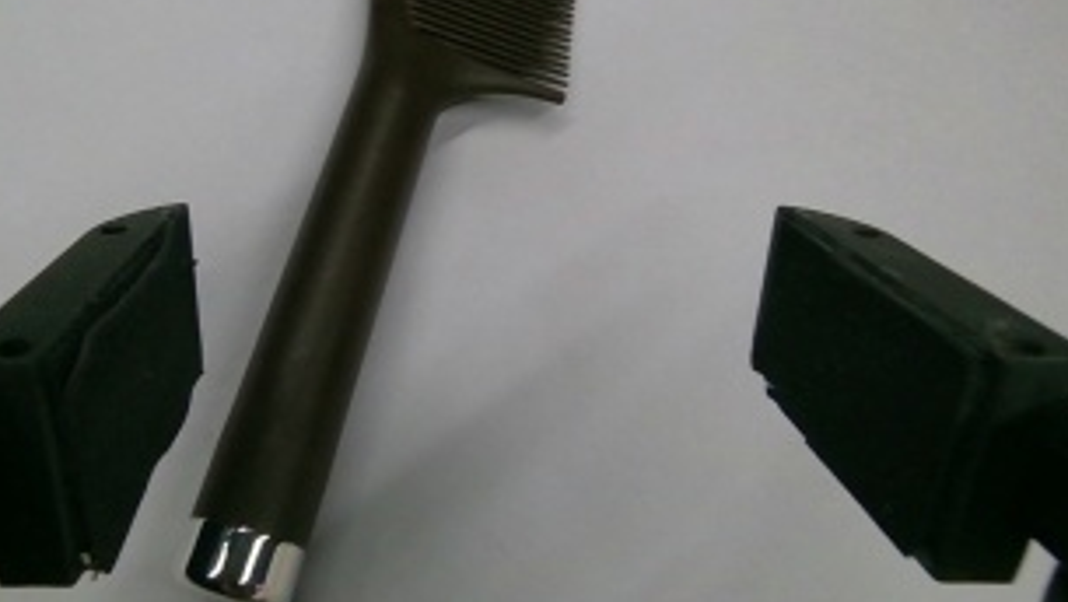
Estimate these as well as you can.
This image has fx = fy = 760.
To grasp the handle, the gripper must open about 0.017 m.
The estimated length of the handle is 0.103 m.
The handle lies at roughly 0.115 m from the camera.
